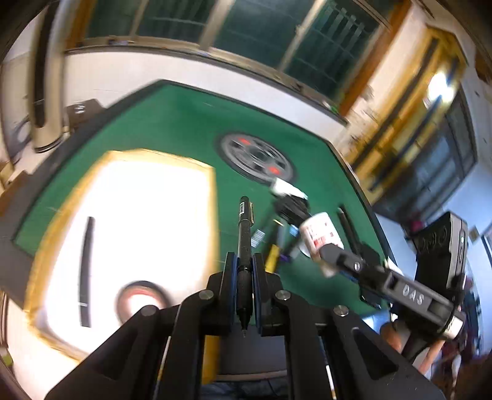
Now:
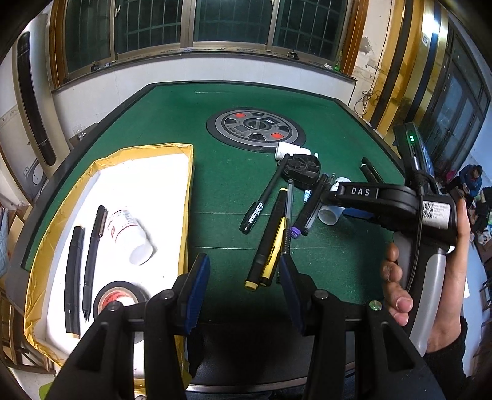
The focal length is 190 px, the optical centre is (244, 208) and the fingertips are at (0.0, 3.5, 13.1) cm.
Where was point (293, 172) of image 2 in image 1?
[288, 210]
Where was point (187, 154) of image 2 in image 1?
[208, 175]
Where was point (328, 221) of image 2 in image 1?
[308, 254]
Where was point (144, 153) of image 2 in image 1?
[164, 160]
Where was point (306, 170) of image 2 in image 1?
[298, 211]
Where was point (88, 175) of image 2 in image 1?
[102, 164]
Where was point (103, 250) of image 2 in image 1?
[117, 246]
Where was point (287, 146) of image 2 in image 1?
[284, 184]
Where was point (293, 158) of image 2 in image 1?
[290, 198]
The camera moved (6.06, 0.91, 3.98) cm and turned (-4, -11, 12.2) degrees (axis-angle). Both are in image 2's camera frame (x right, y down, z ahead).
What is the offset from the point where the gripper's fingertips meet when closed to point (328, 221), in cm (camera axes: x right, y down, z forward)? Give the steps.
Same point in image 1: (308, 254)
Lens distortion: small
Corrected for the turn = (308, 254) rotated by (4, 11, -12.2) degrees = (359, 224)
Disparity in x = 359 - 328 = 31 px
Pixels from centre = 359 - 244 = 115 px
Depth = (focal length * move right - pixels from centre * move ahead) / disparity = (190 * 6.06 - 115 * 3.98) / 31 = (1151.4 - 457.7) / 31 = 693.7 / 31 = 22.4 cm
Right of the camera ≈ 10.6 cm
Down from the camera ≈ 1.6 cm
From the fingertips = (right, down, depth) - fingertips = (10.6, 1.6, 22.4) - (0.0, 3.5, 13.1) = (10.6, -1.9, 9.3) cm
If I closed now, would that point be between the fingertips? no
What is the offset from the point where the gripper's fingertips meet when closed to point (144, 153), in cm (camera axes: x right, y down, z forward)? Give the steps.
Same point in image 1: (164, 160)
Lens distortion: too large to triangulate
Depth by eye ≈ 24.2 cm
Right of the camera ≈ -14.7 cm
Down from the camera ≈ -8.0 cm
From the fingertips = (right, down, depth) - fingertips = (-14.7, -8.0, 24.2) - (0.0, 3.5, 13.1) = (-14.7, -11.5, 11.1) cm
If I closed now, would that point be between the fingertips? no
